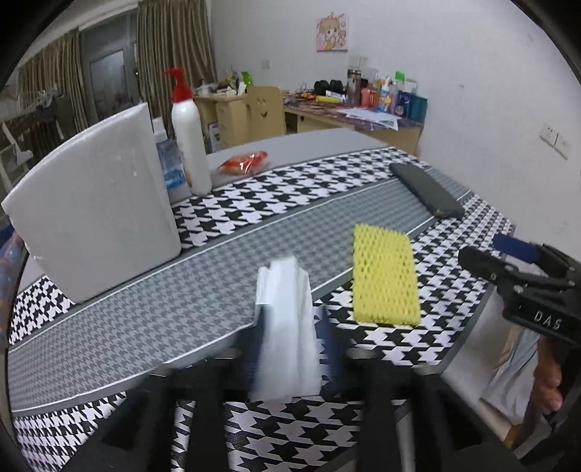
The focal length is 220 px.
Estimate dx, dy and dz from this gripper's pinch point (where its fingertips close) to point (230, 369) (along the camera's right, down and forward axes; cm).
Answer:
(-2.4, 1.1, -5.3)

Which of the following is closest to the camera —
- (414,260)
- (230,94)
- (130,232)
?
(130,232)

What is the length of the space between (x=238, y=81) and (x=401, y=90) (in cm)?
214.9

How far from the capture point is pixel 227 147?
5.944ft

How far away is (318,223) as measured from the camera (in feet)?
0.873

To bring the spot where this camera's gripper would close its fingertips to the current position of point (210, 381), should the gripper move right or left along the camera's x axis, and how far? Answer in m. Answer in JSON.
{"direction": "left", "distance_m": 0.028}

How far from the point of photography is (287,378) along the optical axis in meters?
0.129

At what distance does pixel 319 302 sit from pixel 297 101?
45.12 inches

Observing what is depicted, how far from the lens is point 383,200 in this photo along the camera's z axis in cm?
30.5

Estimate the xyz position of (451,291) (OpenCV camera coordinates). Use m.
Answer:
(0.171, 0.041, 0.193)

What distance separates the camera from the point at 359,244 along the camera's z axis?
0.728 ft

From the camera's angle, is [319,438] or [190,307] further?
[190,307]

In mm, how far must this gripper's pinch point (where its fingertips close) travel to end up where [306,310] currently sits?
45

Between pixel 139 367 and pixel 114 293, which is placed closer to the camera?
pixel 139 367

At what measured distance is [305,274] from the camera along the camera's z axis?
0.658 feet

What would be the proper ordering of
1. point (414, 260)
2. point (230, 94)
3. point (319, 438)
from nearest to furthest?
point (319, 438) → point (414, 260) → point (230, 94)

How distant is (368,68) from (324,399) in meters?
1.459

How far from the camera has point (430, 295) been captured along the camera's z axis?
0.192 m

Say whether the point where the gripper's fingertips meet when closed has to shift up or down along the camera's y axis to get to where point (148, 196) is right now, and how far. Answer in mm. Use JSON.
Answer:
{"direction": "up", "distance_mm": 84}

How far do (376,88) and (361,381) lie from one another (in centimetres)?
132.2

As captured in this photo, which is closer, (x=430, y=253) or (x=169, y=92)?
(x=430, y=253)

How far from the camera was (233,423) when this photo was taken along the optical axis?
0.390ft

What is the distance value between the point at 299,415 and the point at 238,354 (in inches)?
3.33

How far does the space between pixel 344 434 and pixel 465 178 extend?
1.188 metres

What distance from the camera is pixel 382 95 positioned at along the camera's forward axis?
2.916 feet

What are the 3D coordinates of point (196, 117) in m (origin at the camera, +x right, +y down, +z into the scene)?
(-0.126, -0.177, 0.235)

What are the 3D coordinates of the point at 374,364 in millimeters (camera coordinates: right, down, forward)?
(31, 43, 74)
